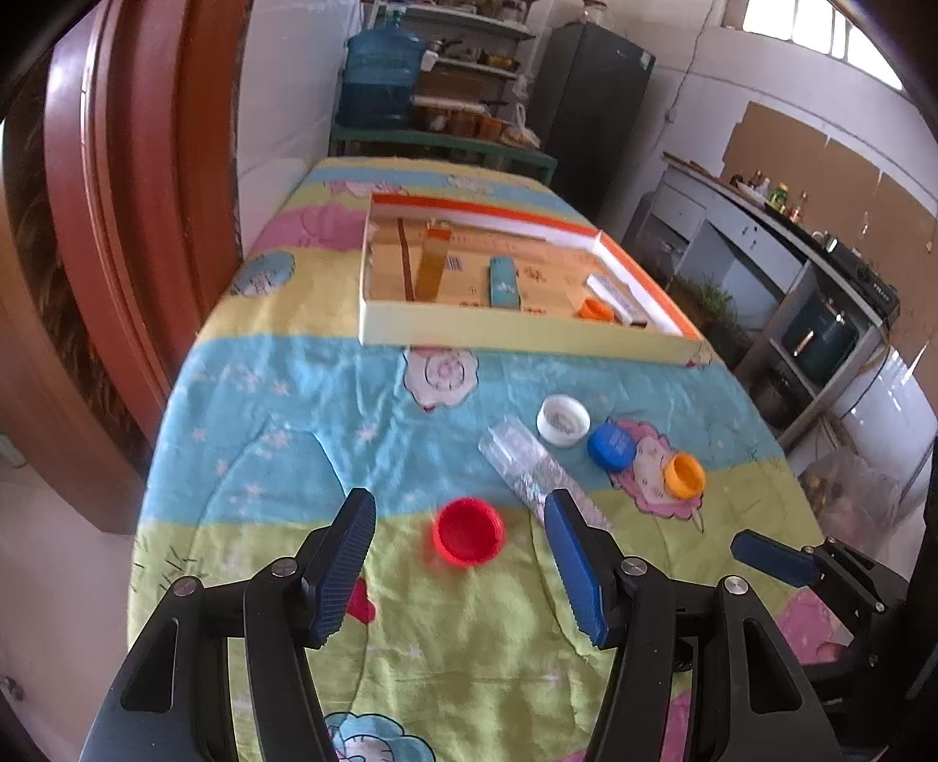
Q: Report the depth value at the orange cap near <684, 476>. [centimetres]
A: 20.5 cm
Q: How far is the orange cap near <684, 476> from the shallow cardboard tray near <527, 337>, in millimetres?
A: 145 mm
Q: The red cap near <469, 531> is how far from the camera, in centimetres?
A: 15.4 cm
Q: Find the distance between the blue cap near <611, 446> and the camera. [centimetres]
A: 19.7 cm
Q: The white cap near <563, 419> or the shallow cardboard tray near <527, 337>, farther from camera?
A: the shallow cardboard tray
